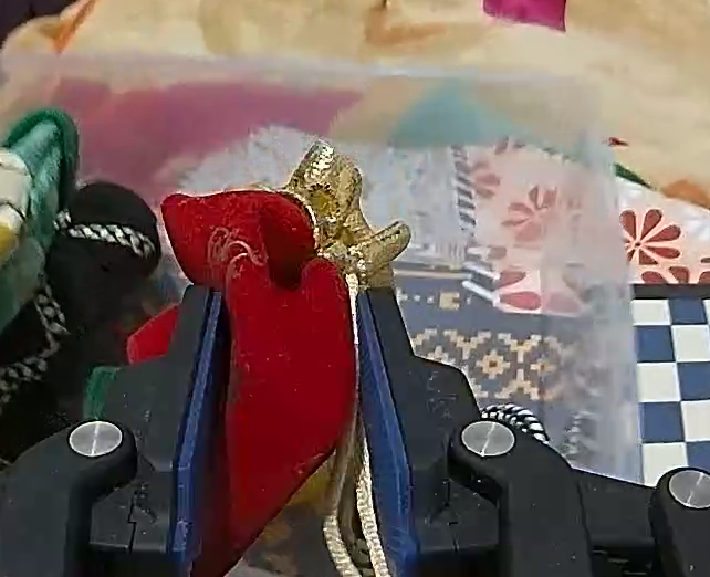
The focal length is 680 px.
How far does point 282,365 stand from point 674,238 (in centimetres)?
24.0

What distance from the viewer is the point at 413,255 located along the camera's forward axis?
0.252 m

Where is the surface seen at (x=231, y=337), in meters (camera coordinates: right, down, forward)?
(-0.020, 0.008, 0.112)

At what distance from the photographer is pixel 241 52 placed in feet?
2.047

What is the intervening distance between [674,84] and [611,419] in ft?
1.708

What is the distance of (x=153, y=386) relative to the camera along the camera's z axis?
9.0cm

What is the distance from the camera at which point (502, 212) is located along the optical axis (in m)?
0.251

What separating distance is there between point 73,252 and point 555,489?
169mm

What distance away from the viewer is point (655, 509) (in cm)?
7.5

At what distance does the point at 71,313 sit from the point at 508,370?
0.449 feet

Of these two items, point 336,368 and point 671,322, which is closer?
point 336,368

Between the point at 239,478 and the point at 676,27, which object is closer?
the point at 239,478

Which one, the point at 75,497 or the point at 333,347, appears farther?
the point at 333,347

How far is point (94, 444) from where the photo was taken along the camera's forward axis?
0.251ft

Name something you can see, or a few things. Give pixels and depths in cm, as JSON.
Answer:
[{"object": "red velvet pouch", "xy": [268, 353], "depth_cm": 11.1}]

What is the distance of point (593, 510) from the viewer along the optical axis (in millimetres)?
79

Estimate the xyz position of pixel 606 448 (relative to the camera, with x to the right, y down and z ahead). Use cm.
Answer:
(5.0, 3.4, 12.9)

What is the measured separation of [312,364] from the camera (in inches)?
4.40
